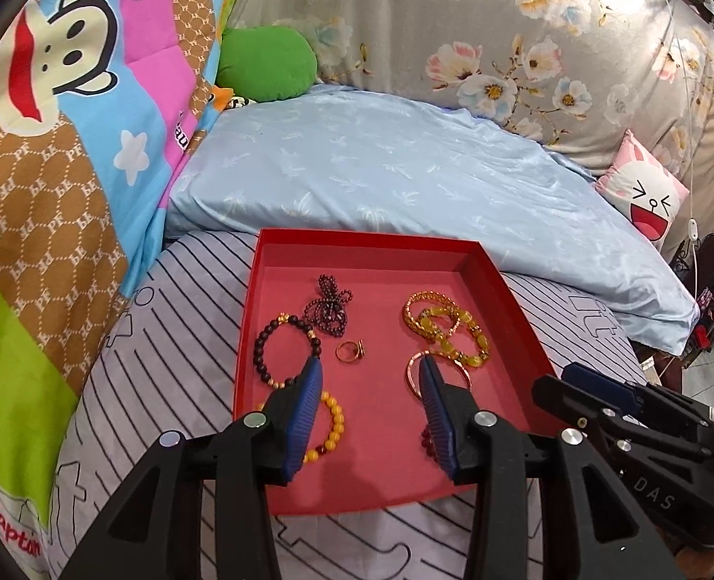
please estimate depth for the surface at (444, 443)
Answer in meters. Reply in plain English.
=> The distance between the lens and the surface at (444, 443) is 0.074 m.
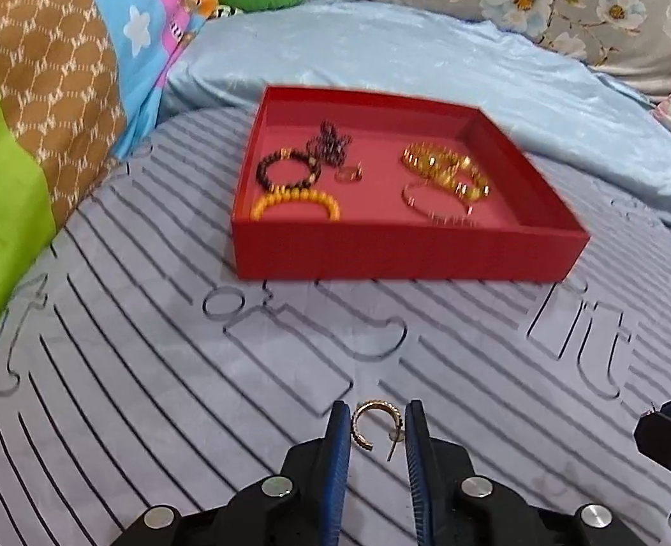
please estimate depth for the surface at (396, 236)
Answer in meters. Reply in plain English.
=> The distance between the lens and the surface at (396, 236) is 0.222 m.
